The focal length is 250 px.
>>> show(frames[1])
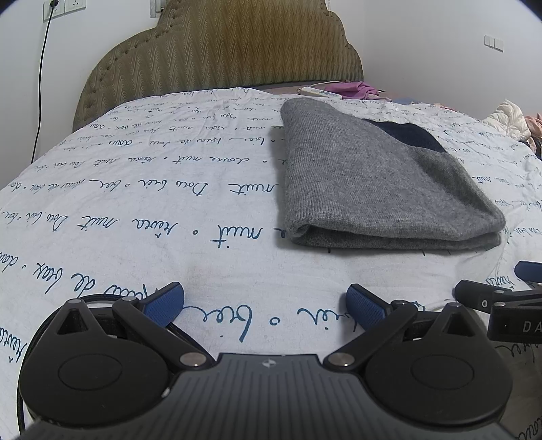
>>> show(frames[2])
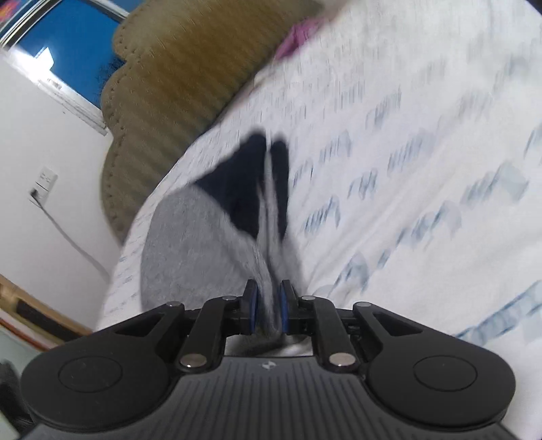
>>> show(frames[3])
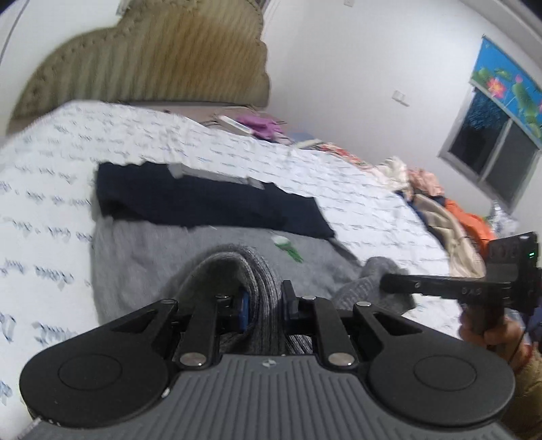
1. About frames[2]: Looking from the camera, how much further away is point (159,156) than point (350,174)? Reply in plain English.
It's 85.3 centimetres deeper.
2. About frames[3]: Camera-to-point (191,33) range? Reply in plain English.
It's about 95.1 centimetres away.
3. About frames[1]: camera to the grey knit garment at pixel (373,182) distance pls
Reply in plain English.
About 19.8 centimetres from the camera.
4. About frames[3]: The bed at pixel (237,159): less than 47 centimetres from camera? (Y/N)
N
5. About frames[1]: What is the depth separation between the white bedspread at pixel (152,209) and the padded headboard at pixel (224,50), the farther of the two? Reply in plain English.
72.4 centimetres farther.
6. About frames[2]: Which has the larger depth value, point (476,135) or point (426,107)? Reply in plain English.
Point (426,107) is further.
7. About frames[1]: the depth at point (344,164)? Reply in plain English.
20.8 centimetres, roughly.
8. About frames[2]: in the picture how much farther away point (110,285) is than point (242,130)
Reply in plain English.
by 16.5 centimetres
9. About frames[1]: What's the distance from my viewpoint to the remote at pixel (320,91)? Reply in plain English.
It's about 91.7 centimetres away.
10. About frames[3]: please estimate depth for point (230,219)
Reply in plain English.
About 40.1 centimetres.
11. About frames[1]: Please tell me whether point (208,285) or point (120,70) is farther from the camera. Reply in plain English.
Farther: point (120,70)
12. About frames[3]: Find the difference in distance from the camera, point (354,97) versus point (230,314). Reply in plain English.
My estimate is 197.5 centimetres.
